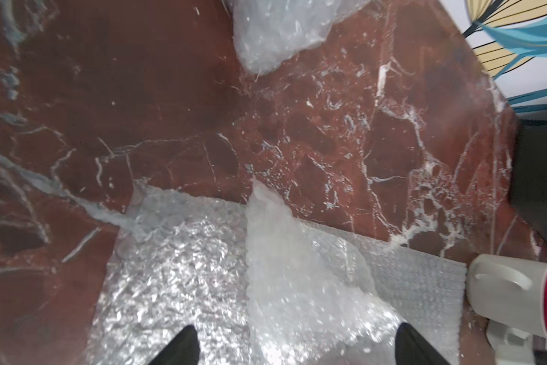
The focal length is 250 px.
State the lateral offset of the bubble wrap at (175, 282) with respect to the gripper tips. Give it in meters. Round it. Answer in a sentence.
To line the gripper up with the bubble wrap at (175, 282), it needs to move 0.08m left.
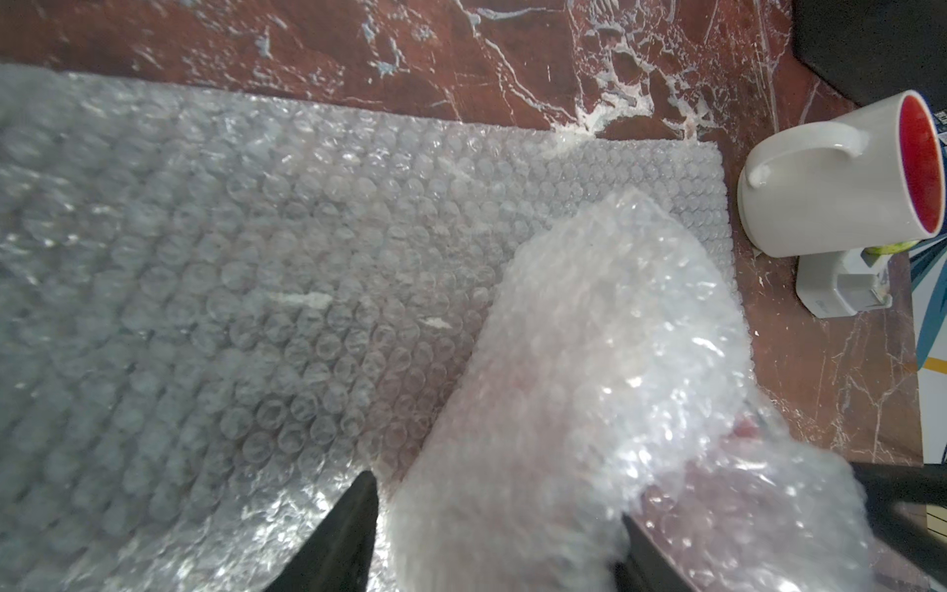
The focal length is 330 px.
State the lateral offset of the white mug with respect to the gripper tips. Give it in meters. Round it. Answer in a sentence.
To line the gripper up with the white mug, it needs to move 0.23m right.
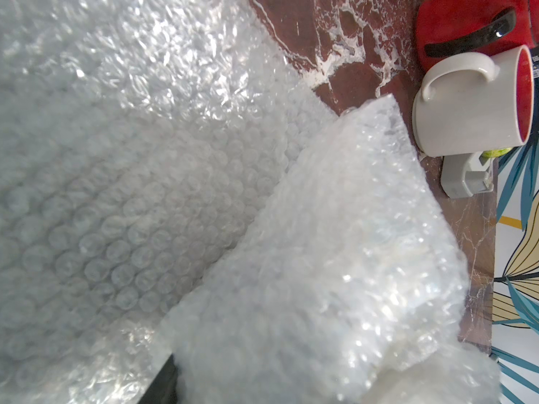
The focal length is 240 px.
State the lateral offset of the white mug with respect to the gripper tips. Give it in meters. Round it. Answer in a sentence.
To line the gripper up with the white mug, it needs to move 0.22m right.
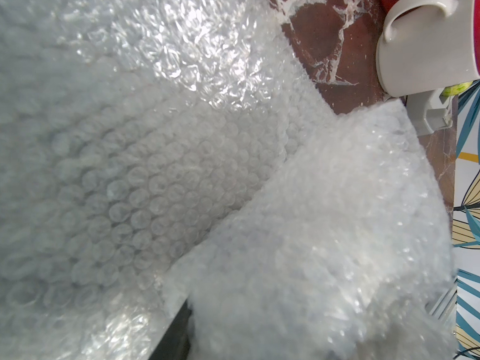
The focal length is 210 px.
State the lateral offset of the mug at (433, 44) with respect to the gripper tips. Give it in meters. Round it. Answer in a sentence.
To line the gripper up with the mug at (433, 44), it needs to move 0.19m right.
